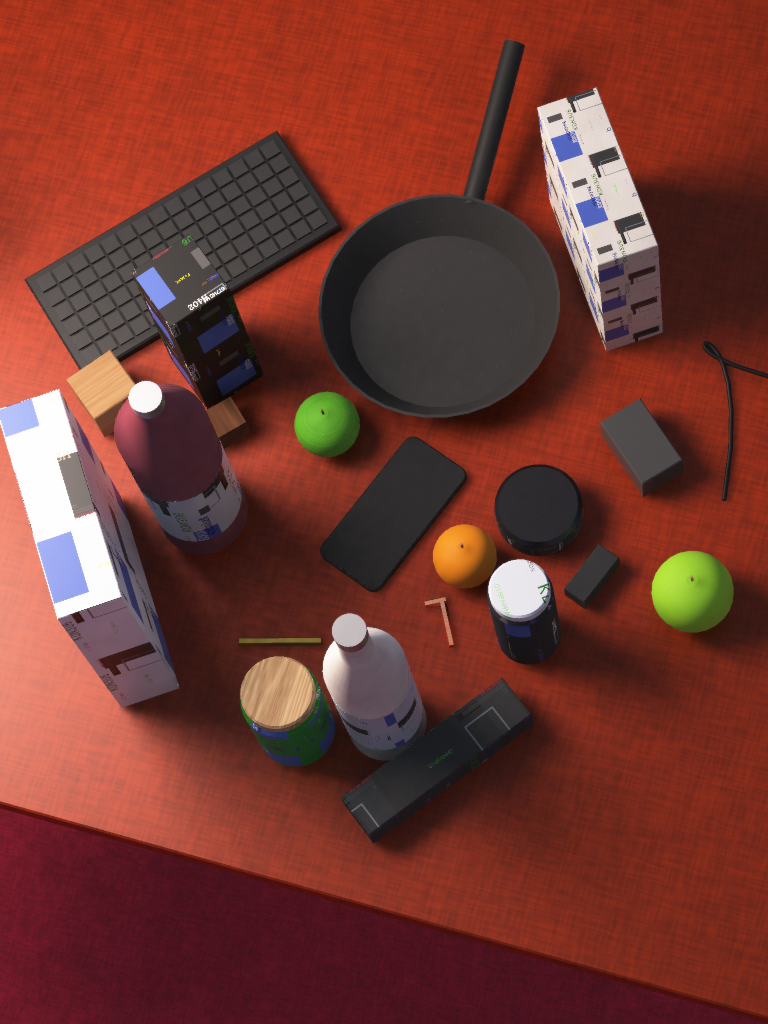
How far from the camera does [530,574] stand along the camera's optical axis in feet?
8.855

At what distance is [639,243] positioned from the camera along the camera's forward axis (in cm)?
273.1

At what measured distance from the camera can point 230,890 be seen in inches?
146.02

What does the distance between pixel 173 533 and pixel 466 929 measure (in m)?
0.475

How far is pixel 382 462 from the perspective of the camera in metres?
2.912

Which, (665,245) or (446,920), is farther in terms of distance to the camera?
(665,245)

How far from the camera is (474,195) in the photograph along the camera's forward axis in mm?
2947

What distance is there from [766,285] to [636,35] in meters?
0.311

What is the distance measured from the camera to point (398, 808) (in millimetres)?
2755

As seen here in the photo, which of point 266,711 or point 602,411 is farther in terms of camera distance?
point 602,411

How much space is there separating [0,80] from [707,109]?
0.740 metres

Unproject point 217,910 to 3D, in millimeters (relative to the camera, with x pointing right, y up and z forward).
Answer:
(-209, -500, 3702)

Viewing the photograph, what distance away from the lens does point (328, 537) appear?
2.884 m

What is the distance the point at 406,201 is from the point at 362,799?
61.2cm

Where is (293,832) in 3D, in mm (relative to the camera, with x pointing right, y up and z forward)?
(-86, -304, 2797)

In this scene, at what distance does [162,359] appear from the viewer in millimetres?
2975
